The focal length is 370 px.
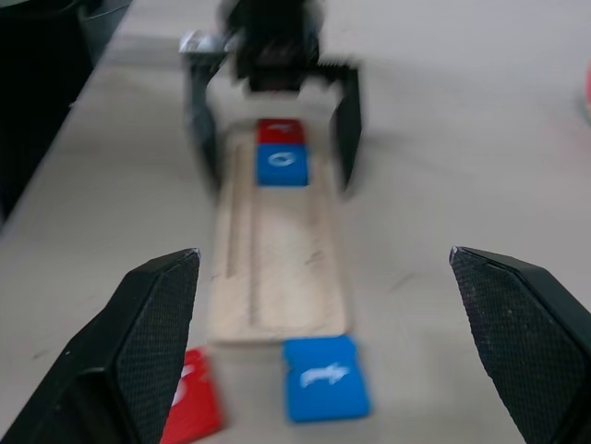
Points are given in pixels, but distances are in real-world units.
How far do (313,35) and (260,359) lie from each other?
171mm

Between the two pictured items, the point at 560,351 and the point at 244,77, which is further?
the point at 244,77

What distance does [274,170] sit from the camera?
0.214 metres

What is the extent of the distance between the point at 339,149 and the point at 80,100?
0.669 ft

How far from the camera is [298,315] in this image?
0.162 m

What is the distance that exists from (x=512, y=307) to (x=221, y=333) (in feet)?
0.374

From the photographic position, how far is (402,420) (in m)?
0.132

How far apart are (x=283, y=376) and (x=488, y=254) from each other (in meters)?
0.093

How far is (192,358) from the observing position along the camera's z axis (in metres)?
0.143

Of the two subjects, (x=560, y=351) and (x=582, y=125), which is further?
(x=582, y=125)

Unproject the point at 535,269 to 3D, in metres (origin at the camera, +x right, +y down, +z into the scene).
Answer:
(0.052, 0.010, 0.076)

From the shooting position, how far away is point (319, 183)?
0.723 feet

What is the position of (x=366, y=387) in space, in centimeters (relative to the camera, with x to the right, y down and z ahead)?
(2.8, 6.1, 13.3)

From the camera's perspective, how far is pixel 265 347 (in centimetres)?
15.2

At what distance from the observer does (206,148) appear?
19.2 centimetres

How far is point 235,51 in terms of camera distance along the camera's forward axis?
0.198 m

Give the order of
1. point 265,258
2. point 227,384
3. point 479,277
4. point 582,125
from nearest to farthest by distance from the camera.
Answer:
point 479,277 → point 227,384 → point 265,258 → point 582,125
